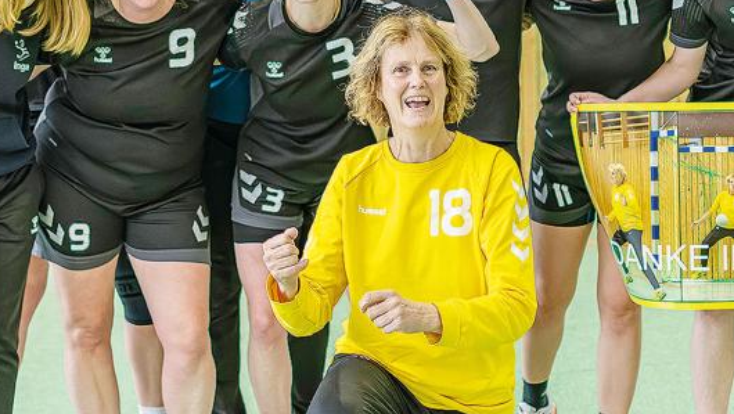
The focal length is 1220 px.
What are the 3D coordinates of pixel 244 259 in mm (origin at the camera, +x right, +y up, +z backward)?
(-345, -148, -3448)

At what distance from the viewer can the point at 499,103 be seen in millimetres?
3681

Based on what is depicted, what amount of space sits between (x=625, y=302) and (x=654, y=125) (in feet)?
2.73

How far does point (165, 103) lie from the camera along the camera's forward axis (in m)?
3.28

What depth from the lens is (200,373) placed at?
332 cm

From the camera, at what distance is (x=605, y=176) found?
119 inches

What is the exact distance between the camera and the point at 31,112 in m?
3.58

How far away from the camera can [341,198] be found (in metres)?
2.68

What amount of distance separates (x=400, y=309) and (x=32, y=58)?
142 centimetres

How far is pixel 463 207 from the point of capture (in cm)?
262

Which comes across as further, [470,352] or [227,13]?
[227,13]

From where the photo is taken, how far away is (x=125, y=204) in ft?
10.8

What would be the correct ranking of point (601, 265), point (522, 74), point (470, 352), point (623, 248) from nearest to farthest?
point (470, 352)
point (623, 248)
point (601, 265)
point (522, 74)

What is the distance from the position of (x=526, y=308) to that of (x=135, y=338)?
5.37ft

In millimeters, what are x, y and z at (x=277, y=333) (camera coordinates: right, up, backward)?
(-251, -354, -3451)

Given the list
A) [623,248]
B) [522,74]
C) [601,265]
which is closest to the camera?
[623,248]

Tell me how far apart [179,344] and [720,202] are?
1458 mm

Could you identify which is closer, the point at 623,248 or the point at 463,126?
the point at 623,248

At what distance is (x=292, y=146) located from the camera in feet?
11.1

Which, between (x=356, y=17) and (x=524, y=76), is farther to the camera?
(x=524, y=76)

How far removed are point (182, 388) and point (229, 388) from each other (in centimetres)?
46

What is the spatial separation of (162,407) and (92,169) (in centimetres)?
90

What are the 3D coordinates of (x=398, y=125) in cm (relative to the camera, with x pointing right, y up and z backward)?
(7, 18, -268)
